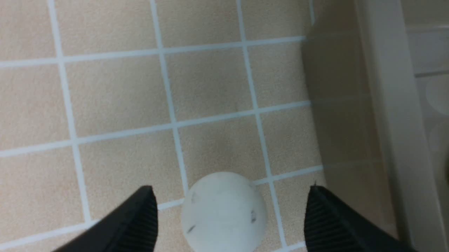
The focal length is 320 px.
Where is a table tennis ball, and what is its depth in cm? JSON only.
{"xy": [223, 215], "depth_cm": 13.8}
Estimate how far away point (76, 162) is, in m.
0.153
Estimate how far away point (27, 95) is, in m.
0.151
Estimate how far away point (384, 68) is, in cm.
10.2
